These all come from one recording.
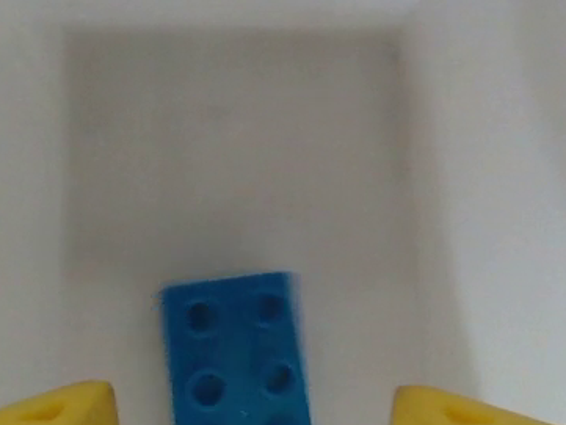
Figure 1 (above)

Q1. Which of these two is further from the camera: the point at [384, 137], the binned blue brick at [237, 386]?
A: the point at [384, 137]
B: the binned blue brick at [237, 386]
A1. A

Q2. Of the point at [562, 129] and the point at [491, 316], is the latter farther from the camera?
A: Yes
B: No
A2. A

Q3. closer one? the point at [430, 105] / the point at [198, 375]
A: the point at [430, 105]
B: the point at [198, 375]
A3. B

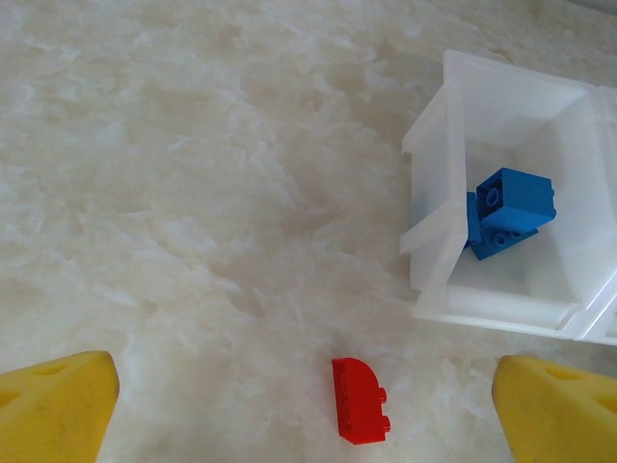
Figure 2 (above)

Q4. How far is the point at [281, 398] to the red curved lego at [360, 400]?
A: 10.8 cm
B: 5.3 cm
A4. B

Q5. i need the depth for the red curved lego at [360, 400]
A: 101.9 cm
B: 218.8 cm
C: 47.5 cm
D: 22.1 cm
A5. D

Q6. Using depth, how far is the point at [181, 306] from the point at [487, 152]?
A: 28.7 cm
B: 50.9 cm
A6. A

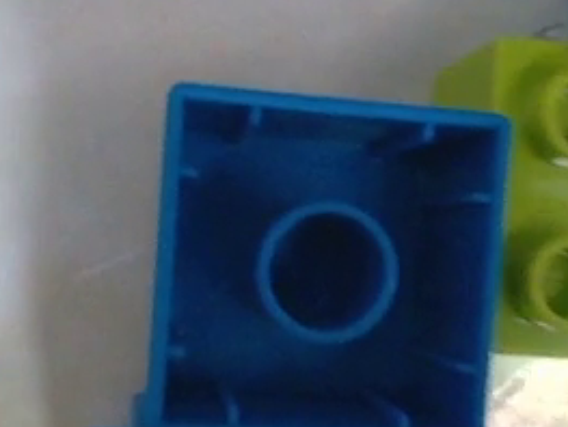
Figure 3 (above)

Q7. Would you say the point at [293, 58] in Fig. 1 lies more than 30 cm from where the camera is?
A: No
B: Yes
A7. A

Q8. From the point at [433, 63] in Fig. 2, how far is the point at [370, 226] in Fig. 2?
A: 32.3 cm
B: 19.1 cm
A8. B

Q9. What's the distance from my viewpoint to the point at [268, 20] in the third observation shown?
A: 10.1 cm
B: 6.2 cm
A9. A

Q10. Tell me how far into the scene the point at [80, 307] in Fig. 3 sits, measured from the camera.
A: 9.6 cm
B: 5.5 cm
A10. A

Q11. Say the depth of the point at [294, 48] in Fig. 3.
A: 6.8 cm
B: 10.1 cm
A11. B

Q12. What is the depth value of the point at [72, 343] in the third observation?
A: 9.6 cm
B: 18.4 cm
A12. A

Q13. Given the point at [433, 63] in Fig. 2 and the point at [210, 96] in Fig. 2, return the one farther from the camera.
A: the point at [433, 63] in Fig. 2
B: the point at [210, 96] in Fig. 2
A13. A

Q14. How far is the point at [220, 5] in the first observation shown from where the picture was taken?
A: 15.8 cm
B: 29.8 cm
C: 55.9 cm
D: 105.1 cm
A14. A

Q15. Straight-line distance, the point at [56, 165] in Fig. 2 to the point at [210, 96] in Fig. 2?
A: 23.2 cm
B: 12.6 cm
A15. B

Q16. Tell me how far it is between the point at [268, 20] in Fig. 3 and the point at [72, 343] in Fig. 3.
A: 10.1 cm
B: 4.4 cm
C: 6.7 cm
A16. B

